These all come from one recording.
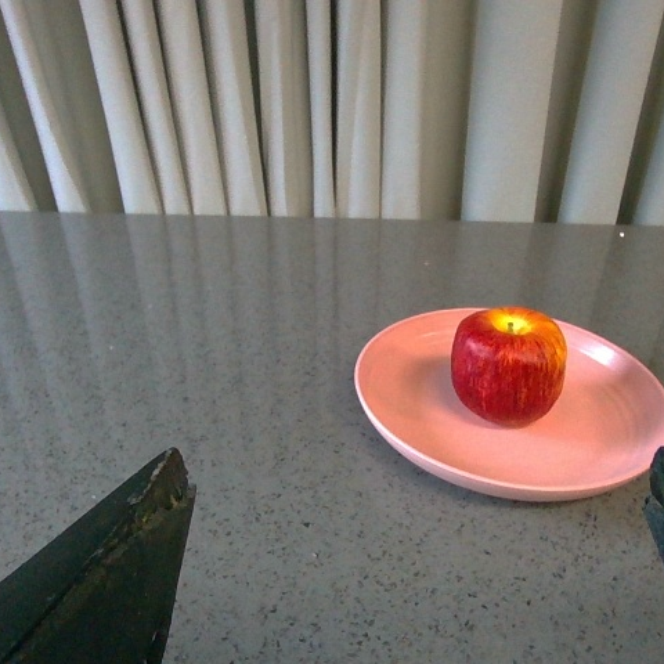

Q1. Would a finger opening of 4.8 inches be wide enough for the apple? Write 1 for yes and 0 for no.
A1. 1

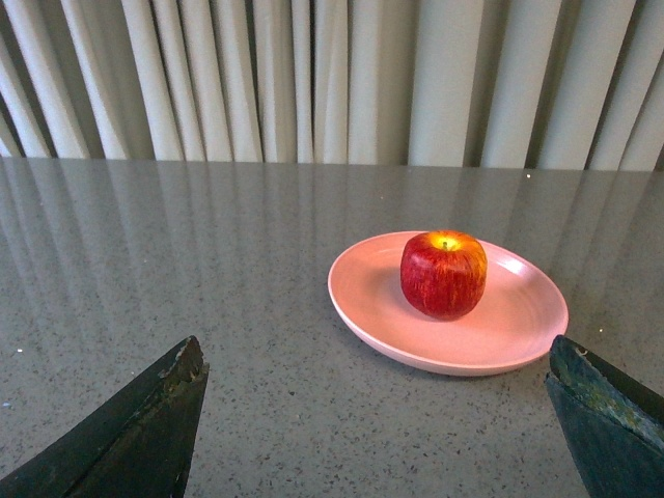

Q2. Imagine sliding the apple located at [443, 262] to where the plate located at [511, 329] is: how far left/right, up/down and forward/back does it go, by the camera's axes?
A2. right: 2.4 inches, then down: 2.2 inches, then forward: 1.0 inches

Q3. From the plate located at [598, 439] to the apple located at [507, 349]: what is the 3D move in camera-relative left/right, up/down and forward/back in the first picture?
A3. left: 2.4 inches, then up: 2.2 inches, then back: 1.0 inches

